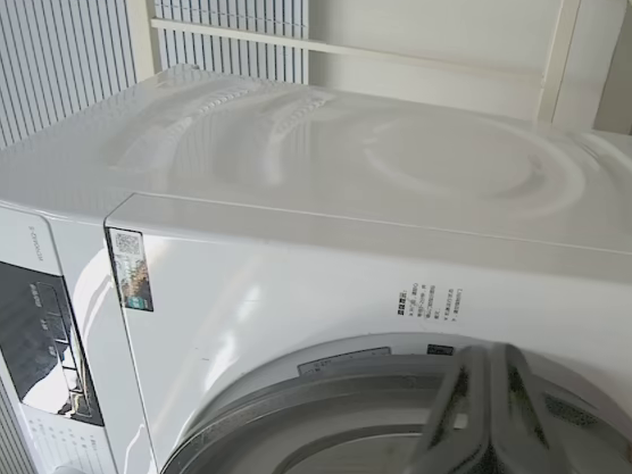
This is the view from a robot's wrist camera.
How far off is the washing machine at pixel [426, 193] from whoever took this picture?
=> Approximately 49.9 centimeters.
Which one's further back, the spot at pixel [7, 32] or the spot at pixel [445, 258]?
=> The spot at pixel [7, 32].
Which one is less deep in the scene, the spot at pixel [206, 321] or the spot at pixel [556, 13]?
=> The spot at pixel [206, 321].
State how much farther from the camera the spot at pixel [420, 5] is than the spot at pixel [429, 200].
=> Approximately 82.3 centimeters.
how far away is the spot at pixel [548, 222] from the camera in this shot
=> Approximately 45.6 centimeters.
How long would a straight line from the washing machine at pixel [426, 193] to the spot at pixel [206, 321] be?
=> Approximately 21.1 centimeters.
